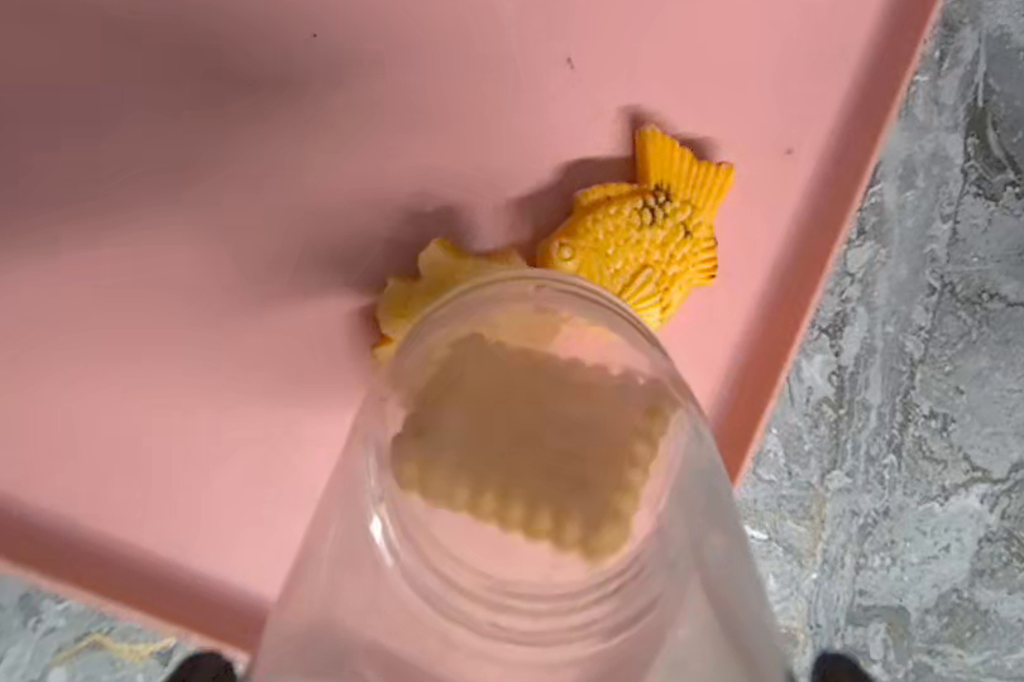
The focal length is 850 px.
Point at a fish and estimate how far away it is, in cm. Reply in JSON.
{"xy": [635, 240], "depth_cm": 21.0}
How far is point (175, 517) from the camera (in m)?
0.184
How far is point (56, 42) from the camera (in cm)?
17.6
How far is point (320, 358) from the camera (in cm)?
19.4
